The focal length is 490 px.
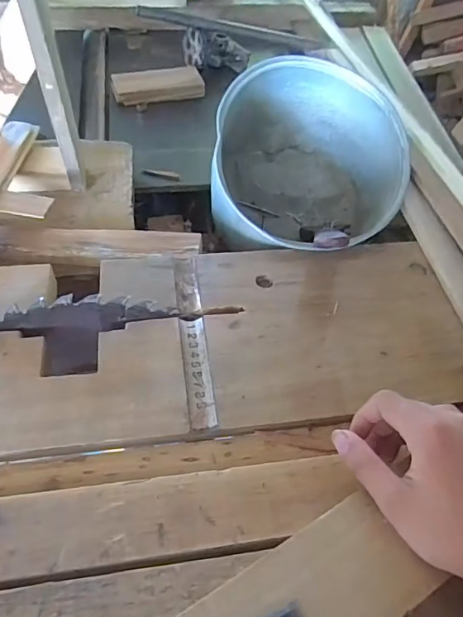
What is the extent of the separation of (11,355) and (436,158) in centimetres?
49.8

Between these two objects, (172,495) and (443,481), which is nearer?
(443,481)

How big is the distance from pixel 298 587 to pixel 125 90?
74.5 cm

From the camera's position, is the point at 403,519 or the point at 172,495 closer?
the point at 403,519

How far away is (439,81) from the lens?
2370mm

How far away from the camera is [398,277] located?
19.72 inches

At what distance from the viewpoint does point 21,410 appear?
385mm

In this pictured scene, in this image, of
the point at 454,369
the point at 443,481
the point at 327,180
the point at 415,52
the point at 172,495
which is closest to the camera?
the point at 443,481

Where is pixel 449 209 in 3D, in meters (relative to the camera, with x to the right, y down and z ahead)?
(0.235, -0.107, 0.531)

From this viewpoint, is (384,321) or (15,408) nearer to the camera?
(15,408)

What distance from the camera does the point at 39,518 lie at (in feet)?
1.107

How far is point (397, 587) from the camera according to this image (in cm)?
29.1

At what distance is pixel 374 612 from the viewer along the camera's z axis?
28.3 centimetres

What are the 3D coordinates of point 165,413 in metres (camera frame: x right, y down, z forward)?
(-0.052, 0.083, 0.390)

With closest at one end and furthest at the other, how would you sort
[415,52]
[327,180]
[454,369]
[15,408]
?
[15,408] → [454,369] → [327,180] → [415,52]

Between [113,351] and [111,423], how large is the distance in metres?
0.066

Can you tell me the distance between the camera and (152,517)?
13.41 inches

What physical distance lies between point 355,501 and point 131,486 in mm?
156

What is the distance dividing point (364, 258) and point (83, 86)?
0.608 m

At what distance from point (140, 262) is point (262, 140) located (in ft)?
0.981

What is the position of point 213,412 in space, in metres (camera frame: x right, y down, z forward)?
(-0.014, 0.084, 0.397)

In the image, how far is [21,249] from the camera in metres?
0.518

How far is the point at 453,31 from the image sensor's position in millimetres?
2259
